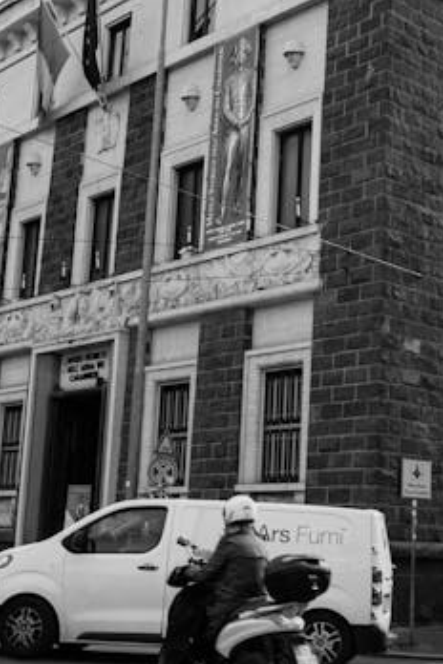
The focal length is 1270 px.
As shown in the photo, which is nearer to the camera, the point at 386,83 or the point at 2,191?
the point at 386,83

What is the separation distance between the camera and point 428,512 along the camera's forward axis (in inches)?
760

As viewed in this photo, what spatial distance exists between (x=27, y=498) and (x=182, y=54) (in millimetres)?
9575

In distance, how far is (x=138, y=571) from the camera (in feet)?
44.4

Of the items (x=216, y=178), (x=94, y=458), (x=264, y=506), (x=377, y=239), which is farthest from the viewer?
(x=94, y=458)

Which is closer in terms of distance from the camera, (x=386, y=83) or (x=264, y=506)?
(x=264, y=506)

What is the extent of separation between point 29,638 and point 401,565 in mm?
6983

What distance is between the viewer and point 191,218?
2386cm

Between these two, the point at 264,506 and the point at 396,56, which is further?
the point at 396,56

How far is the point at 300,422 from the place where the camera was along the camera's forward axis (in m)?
20.2

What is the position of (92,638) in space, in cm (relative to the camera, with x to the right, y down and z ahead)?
(-132, 314, 1362)

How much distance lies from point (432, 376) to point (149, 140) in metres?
8.65

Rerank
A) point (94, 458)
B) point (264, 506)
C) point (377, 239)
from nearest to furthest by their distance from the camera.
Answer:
point (264, 506), point (377, 239), point (94, 458)

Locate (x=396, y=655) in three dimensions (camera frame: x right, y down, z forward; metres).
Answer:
(2.18, 4.01, 16.21)

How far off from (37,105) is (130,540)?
17910mm

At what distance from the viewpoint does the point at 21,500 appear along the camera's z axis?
87.4 ft

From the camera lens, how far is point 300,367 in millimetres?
20491

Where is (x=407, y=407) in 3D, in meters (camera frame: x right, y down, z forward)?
(2.78, 1.12, 19.07)

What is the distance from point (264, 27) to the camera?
2266 cm

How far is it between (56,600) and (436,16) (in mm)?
12045

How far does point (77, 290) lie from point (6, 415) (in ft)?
13.1

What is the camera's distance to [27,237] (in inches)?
1150

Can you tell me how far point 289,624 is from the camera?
8771 millimetres
